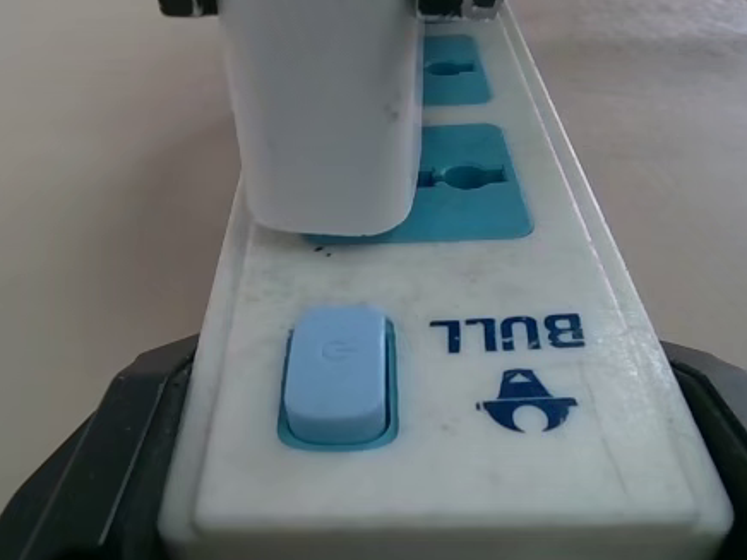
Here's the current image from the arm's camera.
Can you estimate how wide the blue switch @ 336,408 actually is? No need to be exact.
1 cm.
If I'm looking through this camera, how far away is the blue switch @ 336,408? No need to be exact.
7 cm.
